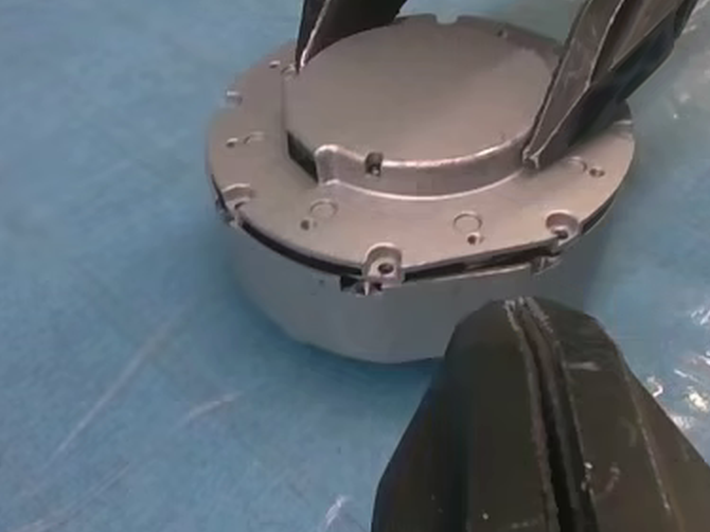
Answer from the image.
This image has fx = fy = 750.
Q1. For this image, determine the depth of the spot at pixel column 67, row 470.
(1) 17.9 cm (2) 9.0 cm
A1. 1

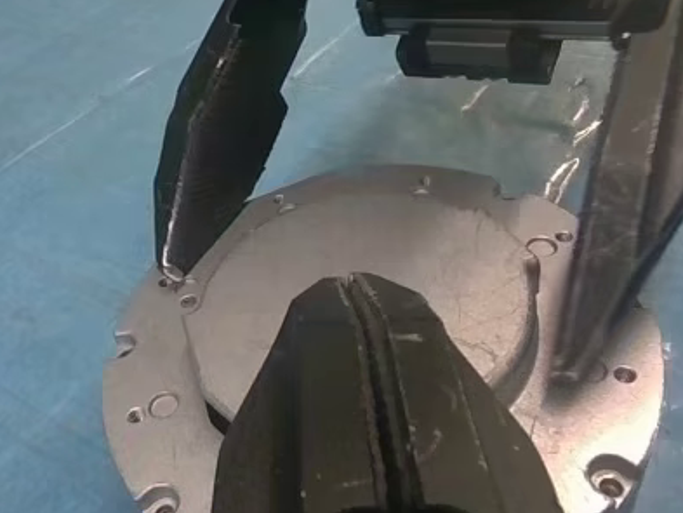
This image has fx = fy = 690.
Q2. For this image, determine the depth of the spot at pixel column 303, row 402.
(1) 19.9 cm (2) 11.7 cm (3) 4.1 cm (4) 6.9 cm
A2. 4

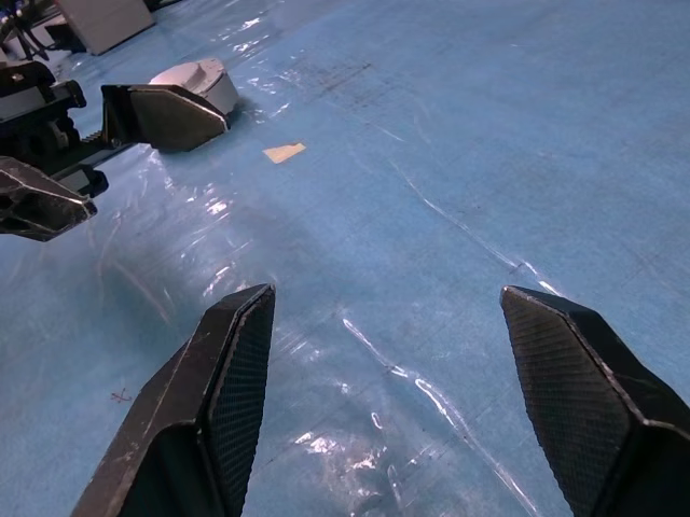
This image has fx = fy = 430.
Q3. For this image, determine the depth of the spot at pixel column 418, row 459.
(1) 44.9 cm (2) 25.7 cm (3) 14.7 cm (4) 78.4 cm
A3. 3

